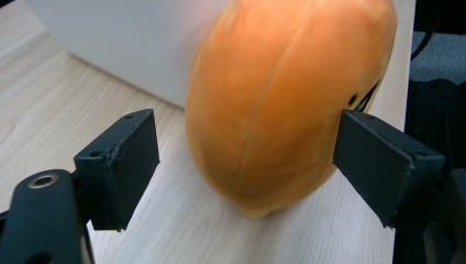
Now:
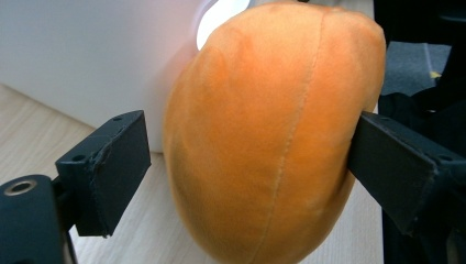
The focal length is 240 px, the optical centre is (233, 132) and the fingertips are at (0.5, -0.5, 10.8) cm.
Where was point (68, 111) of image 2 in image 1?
[120, 74]
